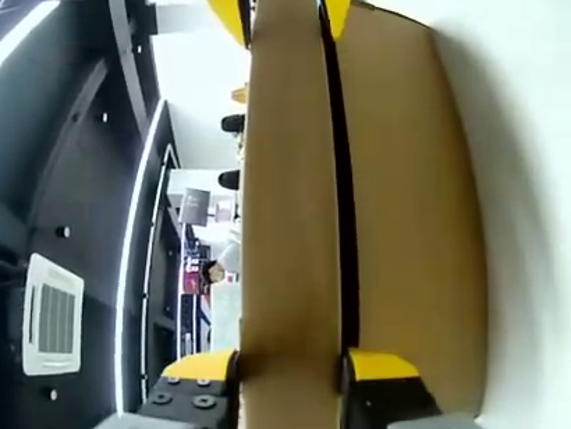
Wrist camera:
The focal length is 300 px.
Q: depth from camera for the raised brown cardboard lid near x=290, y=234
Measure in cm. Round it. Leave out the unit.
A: 12
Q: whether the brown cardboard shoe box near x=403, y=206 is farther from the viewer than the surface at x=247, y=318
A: Yes
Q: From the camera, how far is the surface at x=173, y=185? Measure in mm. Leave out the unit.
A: 5425
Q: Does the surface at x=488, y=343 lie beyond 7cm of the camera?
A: Yes
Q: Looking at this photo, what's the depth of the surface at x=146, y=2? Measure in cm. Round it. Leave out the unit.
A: 314
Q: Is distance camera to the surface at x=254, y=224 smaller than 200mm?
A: Yes
